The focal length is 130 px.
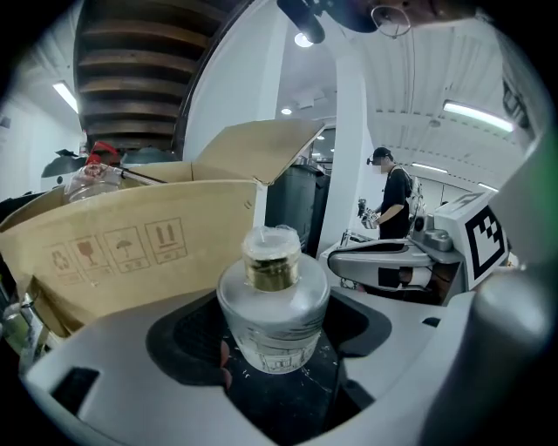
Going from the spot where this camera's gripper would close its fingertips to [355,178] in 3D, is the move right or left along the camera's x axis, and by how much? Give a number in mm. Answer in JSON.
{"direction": "right", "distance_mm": 632}

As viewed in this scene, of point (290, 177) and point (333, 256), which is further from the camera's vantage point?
point (290, 177)

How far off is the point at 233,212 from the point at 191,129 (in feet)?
5.887

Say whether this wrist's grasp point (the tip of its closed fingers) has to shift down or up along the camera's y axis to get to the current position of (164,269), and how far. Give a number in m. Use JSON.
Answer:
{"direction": "down", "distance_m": 0.021}

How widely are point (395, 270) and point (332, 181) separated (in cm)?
116.0

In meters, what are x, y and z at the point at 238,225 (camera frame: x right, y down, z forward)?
(-0.073, 0.005, 0.240)

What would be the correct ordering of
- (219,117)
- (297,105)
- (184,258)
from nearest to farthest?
(184,258)
(219,117)
(297,105)

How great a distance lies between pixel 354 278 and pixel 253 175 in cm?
26.5

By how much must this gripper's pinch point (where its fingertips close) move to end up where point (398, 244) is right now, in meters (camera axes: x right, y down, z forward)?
(0.135, -0.028, 0.012)

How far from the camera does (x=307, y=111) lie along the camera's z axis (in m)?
4.884

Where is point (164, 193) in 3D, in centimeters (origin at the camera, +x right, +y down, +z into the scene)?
(-14.3, -3.7, 13.4)

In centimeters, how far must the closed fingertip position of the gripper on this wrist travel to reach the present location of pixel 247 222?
16.6

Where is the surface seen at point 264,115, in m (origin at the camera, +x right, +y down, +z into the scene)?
(-0.054, -0.448, 0.458)

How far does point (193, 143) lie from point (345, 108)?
5.118 ft

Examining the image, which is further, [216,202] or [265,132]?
[265,132]

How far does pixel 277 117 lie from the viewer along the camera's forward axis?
542.9cm

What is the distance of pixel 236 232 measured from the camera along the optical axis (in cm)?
24.3

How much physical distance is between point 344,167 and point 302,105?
20.055 ft

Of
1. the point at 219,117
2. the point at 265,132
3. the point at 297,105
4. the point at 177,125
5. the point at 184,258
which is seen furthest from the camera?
the point at 297,105

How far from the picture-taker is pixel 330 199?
1.147m

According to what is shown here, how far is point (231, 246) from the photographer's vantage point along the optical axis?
249 mm

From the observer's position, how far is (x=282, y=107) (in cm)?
486.0

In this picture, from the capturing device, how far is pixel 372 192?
4028mm

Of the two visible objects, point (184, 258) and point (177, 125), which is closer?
point (184, 258)

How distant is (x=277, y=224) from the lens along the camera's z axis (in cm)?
82.8

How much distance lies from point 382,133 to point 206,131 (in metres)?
3.790

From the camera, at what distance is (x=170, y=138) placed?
4.263 feet
